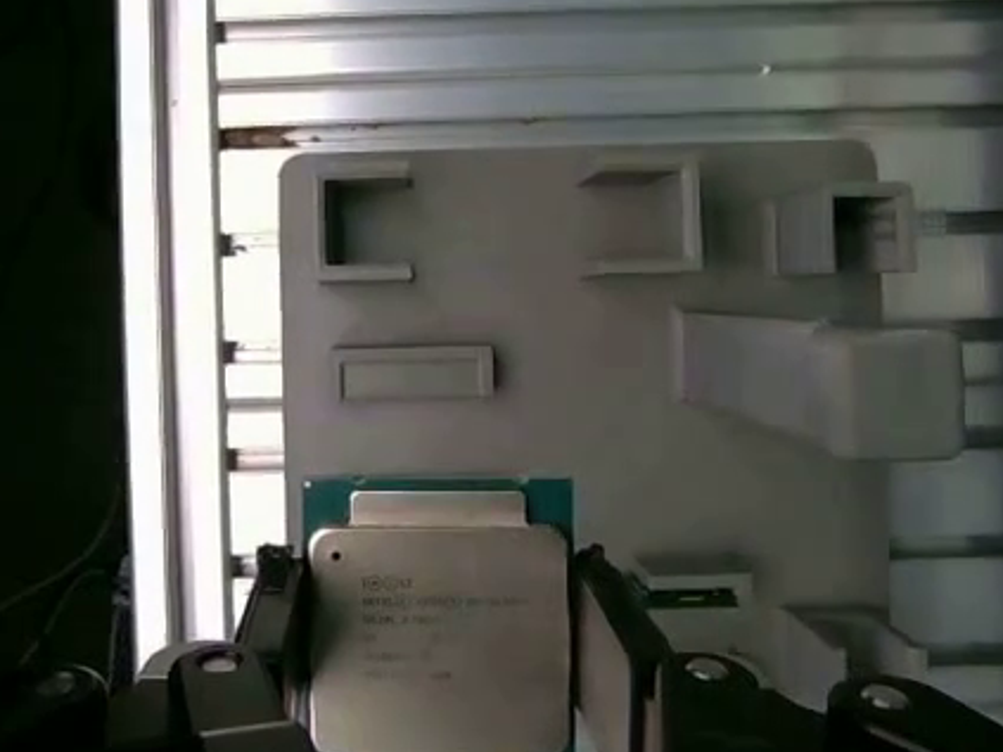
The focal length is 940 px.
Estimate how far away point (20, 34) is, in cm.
118.6
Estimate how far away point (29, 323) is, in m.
1.181
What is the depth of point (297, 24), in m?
0.352
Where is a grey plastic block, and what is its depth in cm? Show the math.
Position in the image: (838, 228)
Endpoints: (769, 228), (914, 228)
Apparent span = 914 − 769 = 145 px
Actual span ≈ 4.6 cm
Depth = focal length × actual span ÷ apparent span = 940 × 4.6 ÷ 145 = 29.8 cm
